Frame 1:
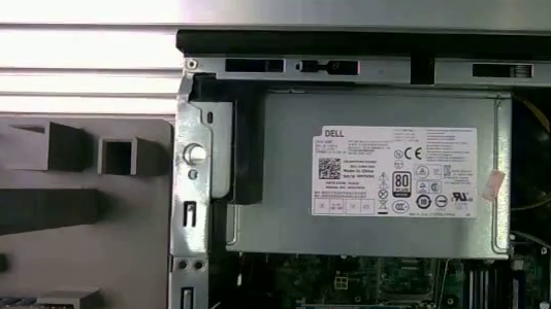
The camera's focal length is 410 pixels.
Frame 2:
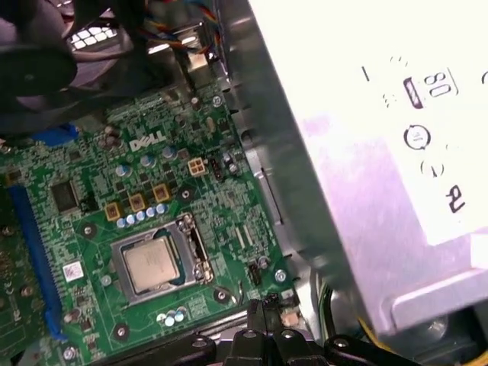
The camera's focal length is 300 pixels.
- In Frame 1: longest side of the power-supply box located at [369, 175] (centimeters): 12
